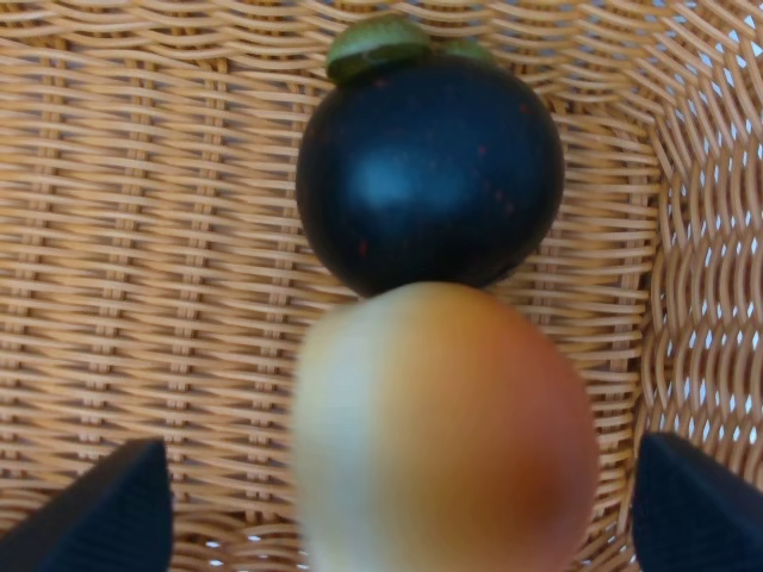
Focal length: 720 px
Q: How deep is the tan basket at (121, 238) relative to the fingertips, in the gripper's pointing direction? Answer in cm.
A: 10.2 centimetres forward.
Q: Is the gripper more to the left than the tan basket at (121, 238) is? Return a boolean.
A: False
